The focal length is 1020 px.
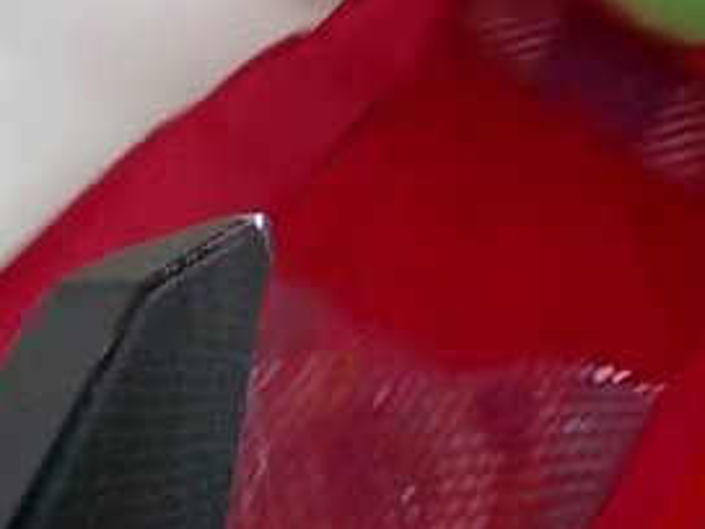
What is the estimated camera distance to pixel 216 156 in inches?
8.97

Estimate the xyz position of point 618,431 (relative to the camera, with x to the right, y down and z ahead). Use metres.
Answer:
(0.053, 0.033, 0.199)

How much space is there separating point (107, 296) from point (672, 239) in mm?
170

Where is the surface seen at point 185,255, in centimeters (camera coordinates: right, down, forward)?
(-1.4, -0.1, 8.9)

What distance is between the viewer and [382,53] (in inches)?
9.78

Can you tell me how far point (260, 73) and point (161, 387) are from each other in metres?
0.17

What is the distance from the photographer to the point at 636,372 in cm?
20.6

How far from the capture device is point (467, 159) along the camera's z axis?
234 mm

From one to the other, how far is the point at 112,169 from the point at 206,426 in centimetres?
14.7

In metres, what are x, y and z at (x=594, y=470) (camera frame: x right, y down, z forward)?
(0.047, 0.040, 0.195)

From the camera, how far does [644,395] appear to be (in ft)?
0.67

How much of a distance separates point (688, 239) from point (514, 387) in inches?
2.24

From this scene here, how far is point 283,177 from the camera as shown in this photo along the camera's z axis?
22.7 centimetres

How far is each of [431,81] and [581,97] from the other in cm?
3.7

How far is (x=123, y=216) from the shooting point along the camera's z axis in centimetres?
21.7

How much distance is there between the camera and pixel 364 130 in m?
0.24

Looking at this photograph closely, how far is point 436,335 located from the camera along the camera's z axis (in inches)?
8.24
